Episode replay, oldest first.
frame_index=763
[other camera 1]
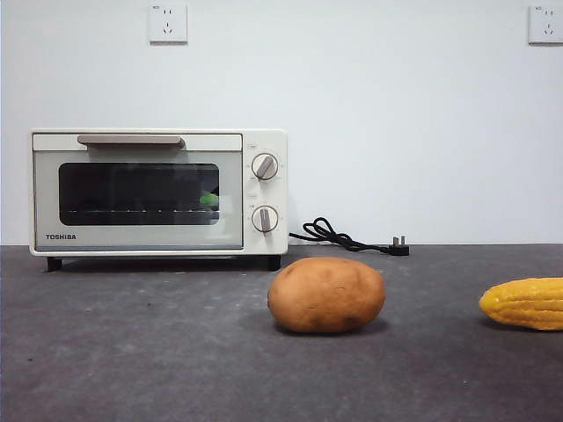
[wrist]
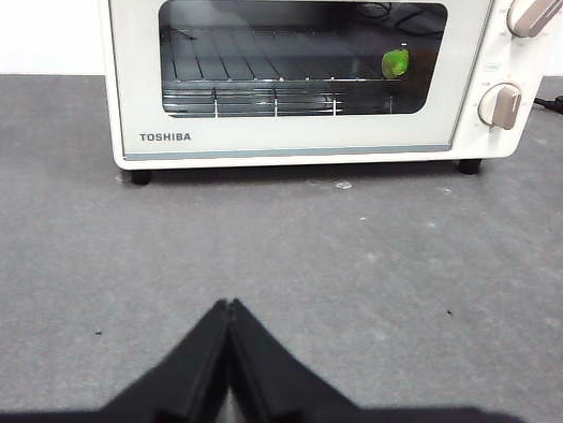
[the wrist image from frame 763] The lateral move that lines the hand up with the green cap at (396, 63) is 5.4 inches right.
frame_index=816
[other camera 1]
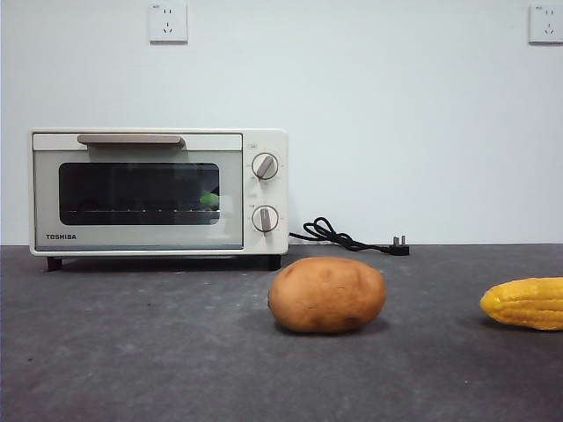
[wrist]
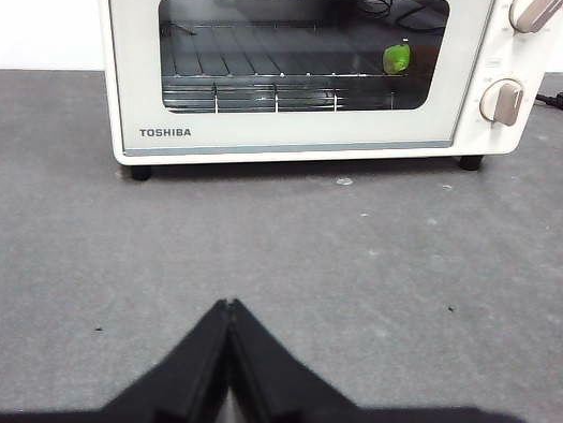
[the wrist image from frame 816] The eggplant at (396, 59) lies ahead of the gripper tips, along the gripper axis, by 12.3 inches.
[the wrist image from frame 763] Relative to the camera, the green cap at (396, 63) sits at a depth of 15.7 inches.
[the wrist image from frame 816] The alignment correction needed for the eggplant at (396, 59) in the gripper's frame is 5.3 inches right and 2.1 inches up.
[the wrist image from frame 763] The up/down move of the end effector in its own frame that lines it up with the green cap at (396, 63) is 1.9 inches up.
